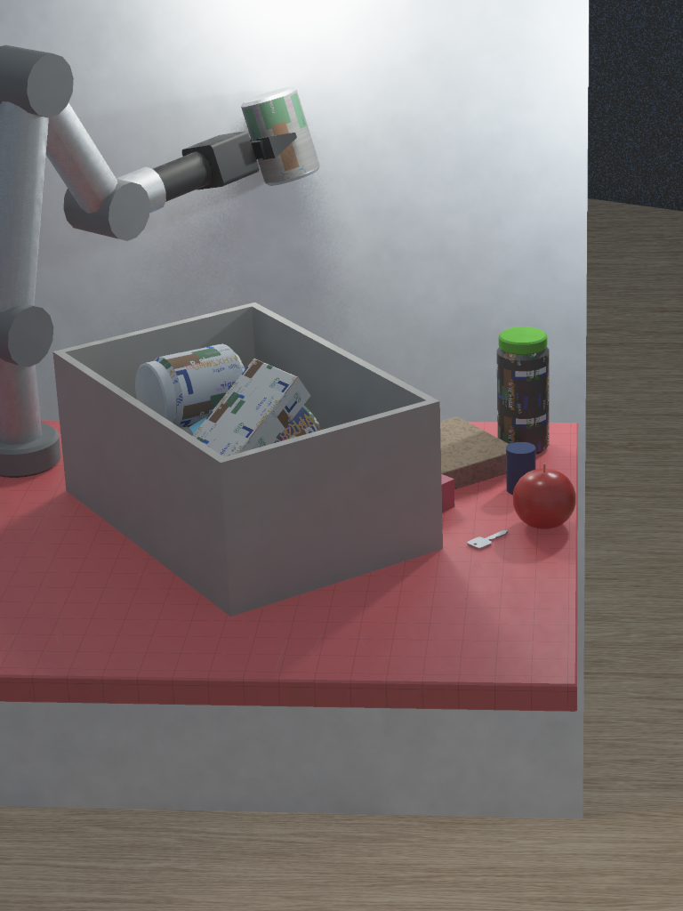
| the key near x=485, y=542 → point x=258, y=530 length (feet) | 1 |
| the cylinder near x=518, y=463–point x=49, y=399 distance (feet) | 3 |
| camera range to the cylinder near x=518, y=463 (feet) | 8 |
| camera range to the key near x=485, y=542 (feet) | 8 |
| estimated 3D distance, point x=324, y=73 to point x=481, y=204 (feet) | 1 |
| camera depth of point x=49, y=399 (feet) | 10 |
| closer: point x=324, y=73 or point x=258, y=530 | point x=258, y=530 |
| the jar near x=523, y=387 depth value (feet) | 8 |
